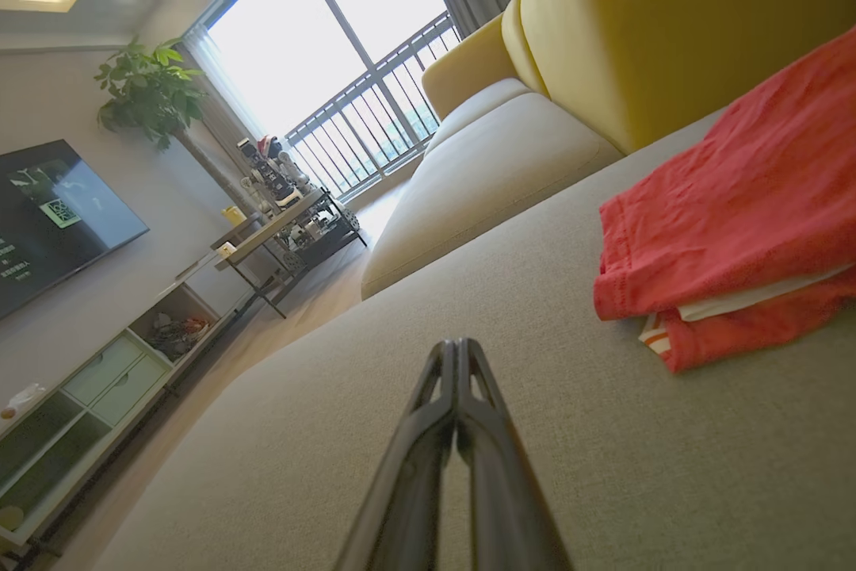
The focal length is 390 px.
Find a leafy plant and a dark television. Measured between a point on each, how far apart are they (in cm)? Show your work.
Leafy plant: at (145, 88), depth: about 279.1 cm
Dark television: at (23, 231), depth: about 205.2 cm
Difference across the image: about 122.2 cm
Depth difference = 279.1 - 205.2 = 73.9 cm
Straight-line distance = sqrt(difference across the image^2 + depth difference^2) = sqrt(122.2^2 + 73.9^2) = 142.8 cm
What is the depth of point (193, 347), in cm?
239.1
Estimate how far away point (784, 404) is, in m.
0.169
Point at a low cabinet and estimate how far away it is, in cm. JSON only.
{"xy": [78, 396], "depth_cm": 177.3}
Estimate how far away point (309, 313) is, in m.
2.157
